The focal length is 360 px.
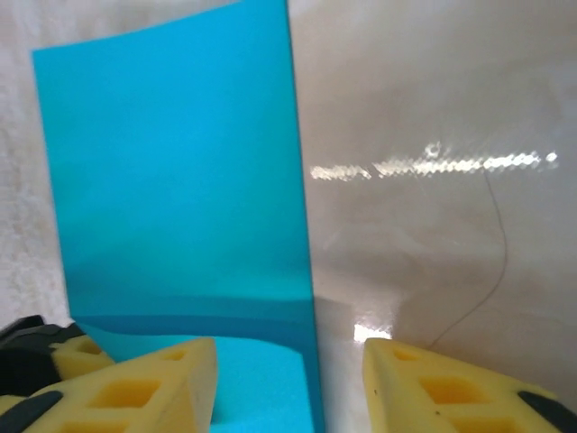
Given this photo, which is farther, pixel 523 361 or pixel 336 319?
pixel 336 319

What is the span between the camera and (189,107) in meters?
0.121

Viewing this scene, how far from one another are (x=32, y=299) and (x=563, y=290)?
424 mm

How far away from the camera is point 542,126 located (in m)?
0.065

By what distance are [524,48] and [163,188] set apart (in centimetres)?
11.5

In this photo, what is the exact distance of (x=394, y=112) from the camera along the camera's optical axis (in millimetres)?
82

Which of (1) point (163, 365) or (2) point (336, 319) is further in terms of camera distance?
(2) point (336, 319)

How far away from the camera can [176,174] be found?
0.423 feet

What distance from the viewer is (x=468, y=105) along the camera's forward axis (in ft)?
0.236

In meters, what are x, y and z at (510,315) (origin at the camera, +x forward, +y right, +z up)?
(0.075, 0.047, -0.020)

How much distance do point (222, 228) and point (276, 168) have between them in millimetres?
31

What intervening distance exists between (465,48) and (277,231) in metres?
0.068

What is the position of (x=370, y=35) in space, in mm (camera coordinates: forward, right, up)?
(82, 19, 43)

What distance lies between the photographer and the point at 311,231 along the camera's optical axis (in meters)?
0.105

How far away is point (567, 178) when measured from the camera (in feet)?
0.210

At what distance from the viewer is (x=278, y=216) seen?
0.110 metres

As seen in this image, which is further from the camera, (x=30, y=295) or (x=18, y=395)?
(x=30, y=295)

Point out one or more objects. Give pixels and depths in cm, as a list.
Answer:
- paper (180, 162): 12.7 cm
